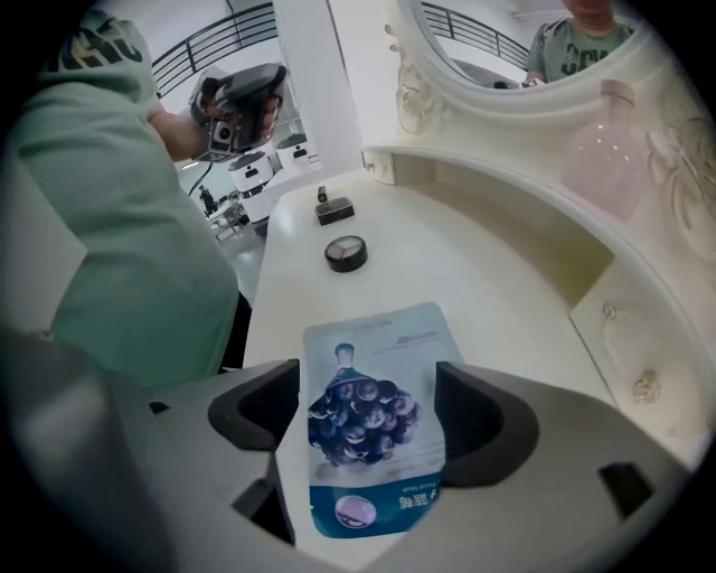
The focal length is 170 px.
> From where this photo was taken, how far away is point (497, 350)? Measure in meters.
0.111 m
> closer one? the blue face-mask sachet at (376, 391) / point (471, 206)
the blue face-mask sachet at (376, 391)
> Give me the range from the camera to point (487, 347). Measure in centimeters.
11.5 cm
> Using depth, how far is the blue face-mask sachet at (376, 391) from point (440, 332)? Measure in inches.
2.8 in
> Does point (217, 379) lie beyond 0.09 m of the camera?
nope
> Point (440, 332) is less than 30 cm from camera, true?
yep
